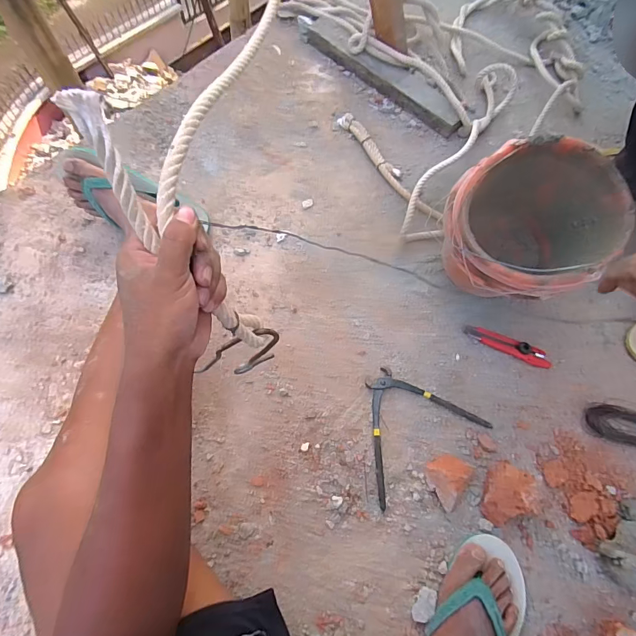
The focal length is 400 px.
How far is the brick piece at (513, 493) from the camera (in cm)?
61.7
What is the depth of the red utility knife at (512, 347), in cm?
72.6
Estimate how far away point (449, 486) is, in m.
0.605
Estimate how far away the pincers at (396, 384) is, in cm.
66.5
